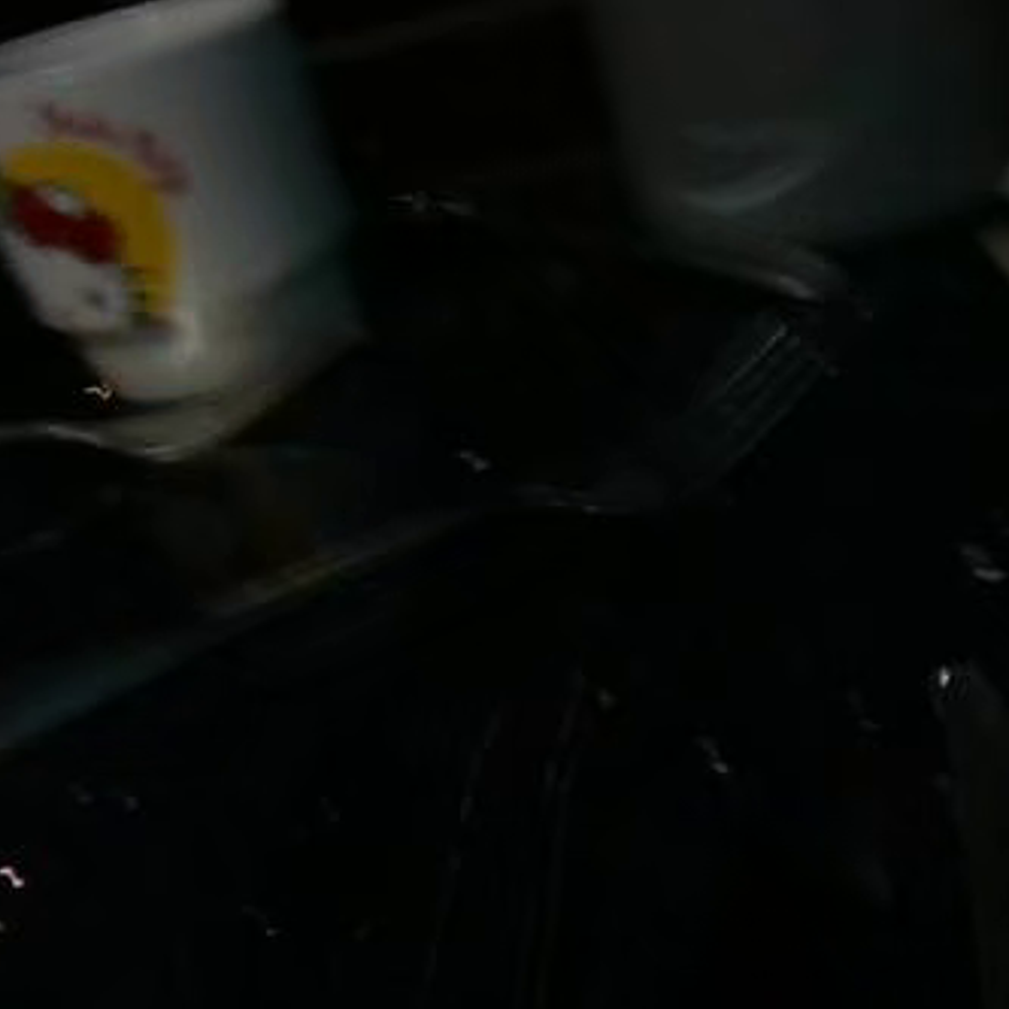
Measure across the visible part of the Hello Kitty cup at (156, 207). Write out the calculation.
Physical size: about 7.8 cm
Endpoints: (7, 257), (326, 151)
Size in pixels = sqrt((326 - 7)^2 + (257 - 151)^2) = 336 px
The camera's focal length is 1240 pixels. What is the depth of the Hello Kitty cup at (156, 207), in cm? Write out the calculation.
Depth = focal length * physical size / size in pixels = 1240 * 7.8 / 336 = 28.8 cm
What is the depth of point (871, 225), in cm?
30.2
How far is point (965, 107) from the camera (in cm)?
30.1
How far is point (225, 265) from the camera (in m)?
0.288
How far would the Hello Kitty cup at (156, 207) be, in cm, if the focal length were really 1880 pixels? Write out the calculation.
Depth = focal length * physical size / size in pixels = 1880 * 7.8 / 336 = 43.6 cm
